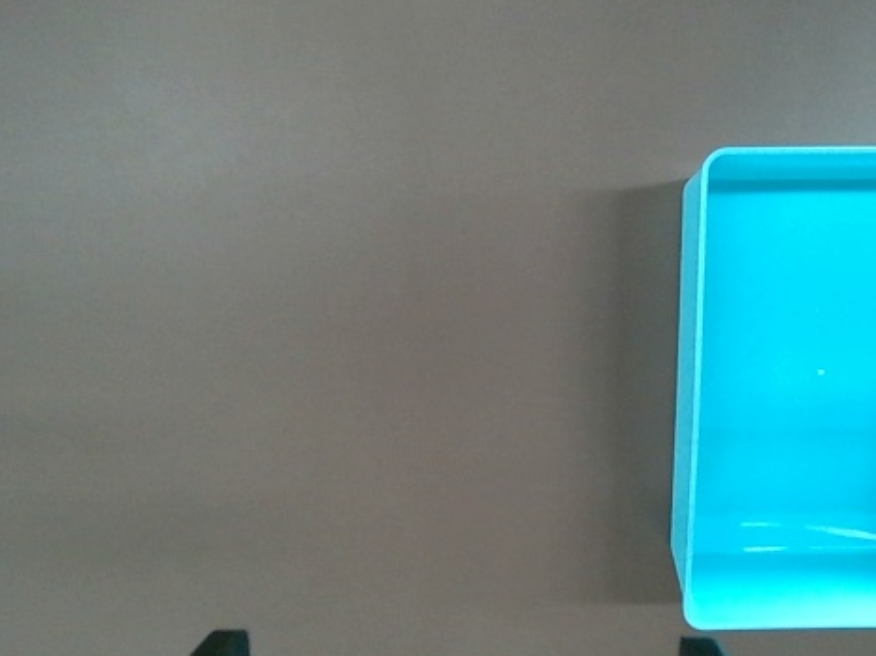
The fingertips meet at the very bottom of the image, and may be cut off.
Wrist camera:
Q1. What horizontal-and-vertical displacement aligns the gripper with the bin at pixel (684,402), in centimeters? Use a full sentence.
A1. The lateral and vertical move bringing the gripper in line with the bin at pixel (684,402) is 13.4 centimetres right and 0.4 centimetres up.

Q2. how much further forward from fingertips to the bin at pixel (684,402)
In centimeters, please. Use a full sentence.
A2. Projected onto the approach axis, the distance from the fingertips to the bin at pixel (684,402) comes to 36.6 centimetres.

